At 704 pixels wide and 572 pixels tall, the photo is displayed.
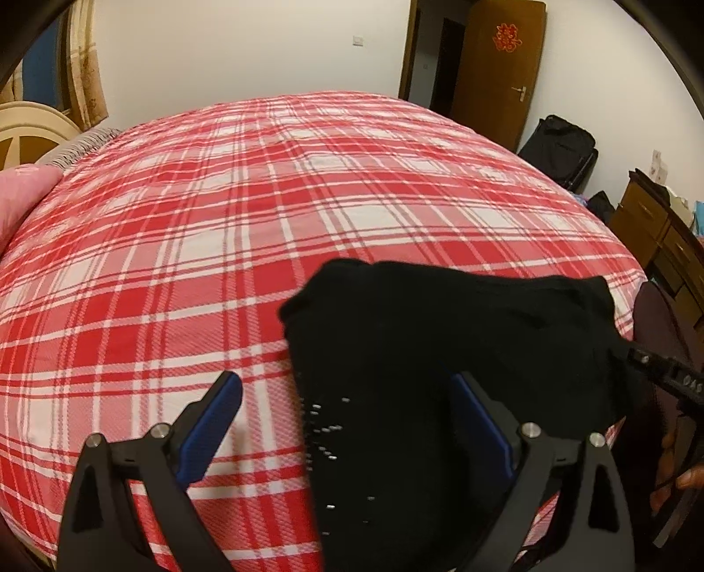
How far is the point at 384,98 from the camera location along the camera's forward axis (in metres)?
0.988

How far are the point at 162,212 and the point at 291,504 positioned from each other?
1.091 ft

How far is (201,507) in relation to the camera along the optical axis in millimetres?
95

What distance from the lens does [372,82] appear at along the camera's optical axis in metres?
1.752

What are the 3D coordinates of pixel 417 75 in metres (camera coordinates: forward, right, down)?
(2.908, 1.110, -3.392)

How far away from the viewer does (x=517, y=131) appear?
65.77 inches

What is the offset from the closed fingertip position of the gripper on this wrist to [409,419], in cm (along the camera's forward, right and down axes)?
(-3.4, 2.6, 1.3)

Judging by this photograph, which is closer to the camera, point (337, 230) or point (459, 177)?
point (337, 230)

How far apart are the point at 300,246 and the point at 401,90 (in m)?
2.573

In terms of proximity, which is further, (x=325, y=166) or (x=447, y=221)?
(x=325, y=166)

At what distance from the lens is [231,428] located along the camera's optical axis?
0.129 m

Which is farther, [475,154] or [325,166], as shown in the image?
[475,154]

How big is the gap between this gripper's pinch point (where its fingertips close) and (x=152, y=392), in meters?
0.125

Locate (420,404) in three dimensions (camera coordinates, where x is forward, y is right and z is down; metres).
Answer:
(0.101, 0.031, 0.042)

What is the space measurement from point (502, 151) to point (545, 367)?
30.37 inches

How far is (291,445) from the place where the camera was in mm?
127

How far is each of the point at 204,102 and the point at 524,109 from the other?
2.558 m

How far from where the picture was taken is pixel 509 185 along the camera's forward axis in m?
0.397

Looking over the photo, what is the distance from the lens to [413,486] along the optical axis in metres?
0.082

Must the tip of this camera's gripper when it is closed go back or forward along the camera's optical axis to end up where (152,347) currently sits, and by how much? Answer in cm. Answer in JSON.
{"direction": "forward", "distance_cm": 2.1}

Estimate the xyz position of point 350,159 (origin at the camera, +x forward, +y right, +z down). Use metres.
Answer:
(0.375, 0.009, -0.217)

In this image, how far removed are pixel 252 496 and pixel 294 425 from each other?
48mm

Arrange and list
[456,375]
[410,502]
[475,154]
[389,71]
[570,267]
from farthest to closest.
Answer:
1. [389,71]
2. [475,154]
3. [570,267]
4. [456,375]
5. [410,502]

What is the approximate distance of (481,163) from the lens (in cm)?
46.5

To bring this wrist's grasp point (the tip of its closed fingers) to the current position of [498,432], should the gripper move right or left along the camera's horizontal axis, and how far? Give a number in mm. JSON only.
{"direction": "right", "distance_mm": 46}

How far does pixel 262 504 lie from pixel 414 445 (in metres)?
0.086

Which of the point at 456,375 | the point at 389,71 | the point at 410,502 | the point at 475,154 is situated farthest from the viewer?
the point at 389,71
